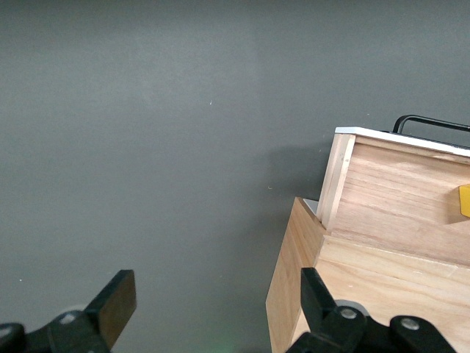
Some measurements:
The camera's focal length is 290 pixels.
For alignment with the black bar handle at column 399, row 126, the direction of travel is right.
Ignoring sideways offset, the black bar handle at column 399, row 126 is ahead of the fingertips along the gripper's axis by 25.8 cm.
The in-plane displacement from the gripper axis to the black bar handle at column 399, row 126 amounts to 24.5 cm to the right and 11.7 cm up.
